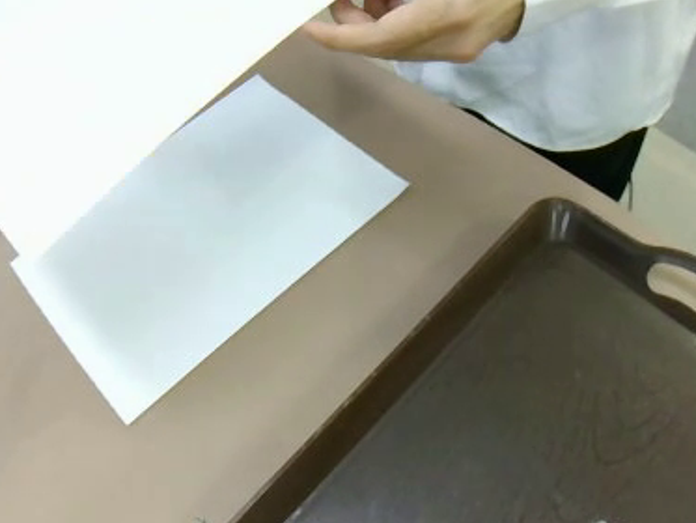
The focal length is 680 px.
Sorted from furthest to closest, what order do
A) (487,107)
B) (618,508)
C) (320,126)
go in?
(487,107) > (320,126) > (618,508)

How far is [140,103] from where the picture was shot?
34.8 centimetres

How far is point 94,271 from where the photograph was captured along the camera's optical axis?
1.794 feet

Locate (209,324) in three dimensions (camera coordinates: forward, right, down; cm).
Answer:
(50.7, -10.6, 4.6)

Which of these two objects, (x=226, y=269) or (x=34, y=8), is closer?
(x=34, y=8)

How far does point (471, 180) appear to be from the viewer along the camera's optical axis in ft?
1.838

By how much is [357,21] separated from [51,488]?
0.383 meters

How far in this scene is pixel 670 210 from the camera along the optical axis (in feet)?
5.347

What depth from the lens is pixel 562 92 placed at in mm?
640

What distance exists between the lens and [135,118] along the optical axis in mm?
346

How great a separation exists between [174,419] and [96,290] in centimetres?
14.1

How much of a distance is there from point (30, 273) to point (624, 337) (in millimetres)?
493

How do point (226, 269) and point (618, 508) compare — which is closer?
point (618, 508)

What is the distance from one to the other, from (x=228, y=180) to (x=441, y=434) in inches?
11.43

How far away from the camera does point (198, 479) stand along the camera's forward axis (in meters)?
0.441

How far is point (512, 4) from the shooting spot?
38.0 cm

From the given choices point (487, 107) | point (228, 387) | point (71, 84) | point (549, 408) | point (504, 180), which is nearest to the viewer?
point (71, 84)

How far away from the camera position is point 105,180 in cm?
33.6

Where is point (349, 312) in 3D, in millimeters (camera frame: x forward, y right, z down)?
(501, 1, 38)

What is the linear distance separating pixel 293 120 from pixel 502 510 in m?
0.390

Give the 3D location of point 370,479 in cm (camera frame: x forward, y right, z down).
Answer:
(42.5, 1.4, 14.1)

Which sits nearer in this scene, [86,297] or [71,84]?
[71,84]

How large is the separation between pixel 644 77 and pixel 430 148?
237 millimetres
